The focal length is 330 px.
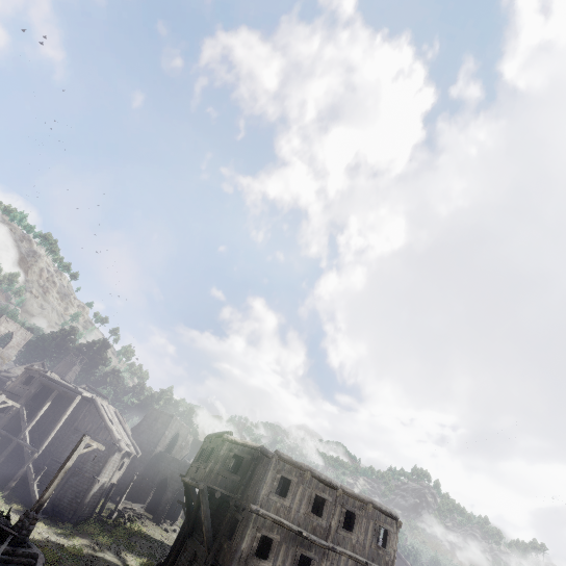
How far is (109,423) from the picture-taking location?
31932 mm

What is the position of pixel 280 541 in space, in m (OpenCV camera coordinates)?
(-0.14, 13.01, 16.23)

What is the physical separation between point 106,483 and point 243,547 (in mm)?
22305

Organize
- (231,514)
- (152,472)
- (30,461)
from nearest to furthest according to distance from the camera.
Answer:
(231,514), (30,461), (152,472)

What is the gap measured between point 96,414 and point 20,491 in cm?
787

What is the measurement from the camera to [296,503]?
57.1 ft

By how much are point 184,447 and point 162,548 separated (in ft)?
61.0

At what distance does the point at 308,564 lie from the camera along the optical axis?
16.5m

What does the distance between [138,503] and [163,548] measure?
10.6m

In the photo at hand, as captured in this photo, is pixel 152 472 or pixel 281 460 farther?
pixel 152 472

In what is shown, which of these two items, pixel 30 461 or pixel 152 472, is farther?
pixel 152 472

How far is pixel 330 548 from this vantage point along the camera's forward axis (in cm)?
1702

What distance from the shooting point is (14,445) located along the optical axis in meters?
28.4

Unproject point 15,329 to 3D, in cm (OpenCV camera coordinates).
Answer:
(-4528, 809, 5581)

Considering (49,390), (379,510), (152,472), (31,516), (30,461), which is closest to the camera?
(31,516)

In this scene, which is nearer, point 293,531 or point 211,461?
point 293,531

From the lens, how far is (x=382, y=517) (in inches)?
753

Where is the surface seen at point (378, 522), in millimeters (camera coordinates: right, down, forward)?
(5474, 13908, 18759)

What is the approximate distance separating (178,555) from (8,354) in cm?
5196

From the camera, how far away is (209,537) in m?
16.8

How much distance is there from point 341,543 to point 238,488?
6238mm

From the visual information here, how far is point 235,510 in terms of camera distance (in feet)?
57.7

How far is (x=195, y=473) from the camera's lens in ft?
65.4
